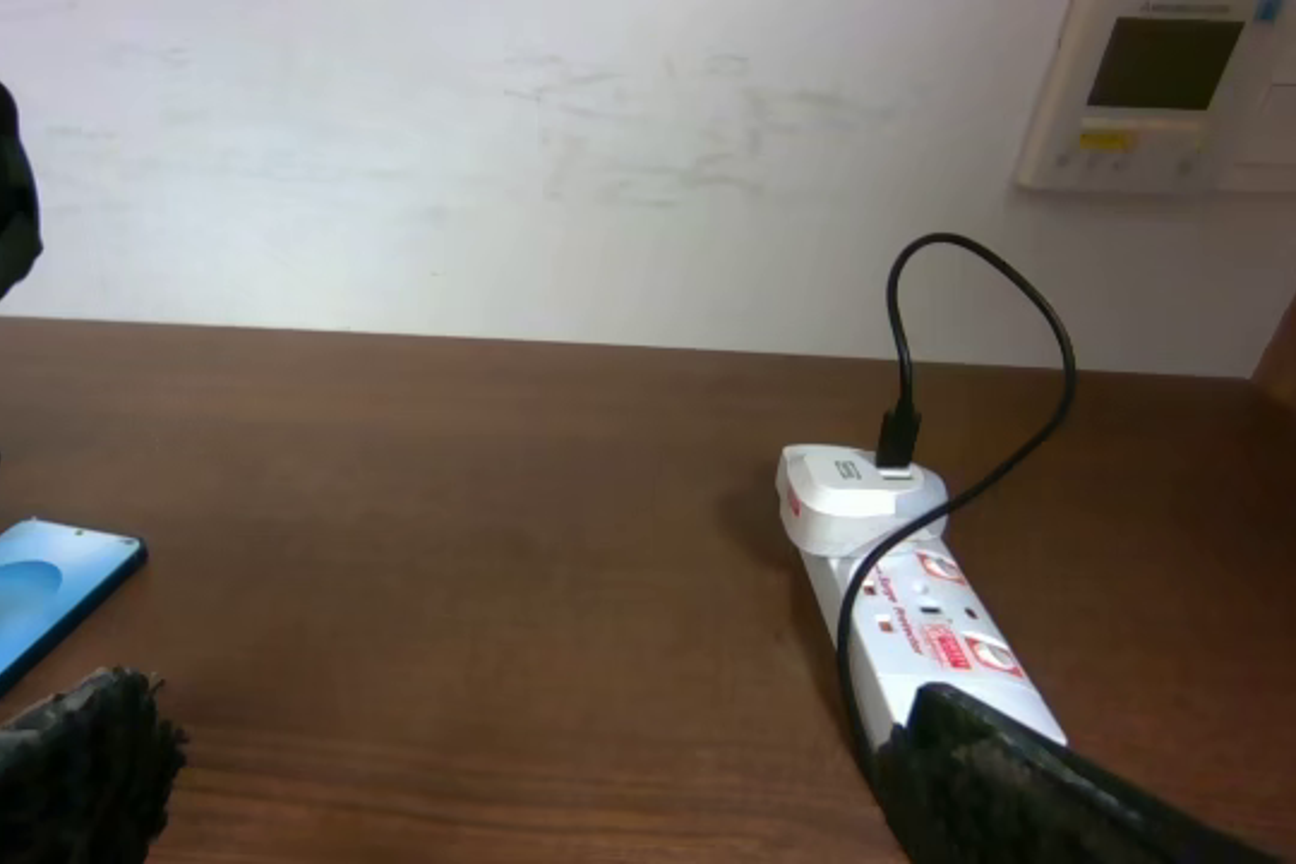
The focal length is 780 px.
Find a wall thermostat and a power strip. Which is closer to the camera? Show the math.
Wall thermostat: pixel (1158, 80), depth ≈ 50.7 cm
Power strip: pixel (930, 637), depth ≈ 31.3 cm
Depths: 31.3 < 50.7
Closer to the camera: power strip
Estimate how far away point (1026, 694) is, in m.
0.291
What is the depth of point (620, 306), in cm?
61.2
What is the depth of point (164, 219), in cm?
59.1
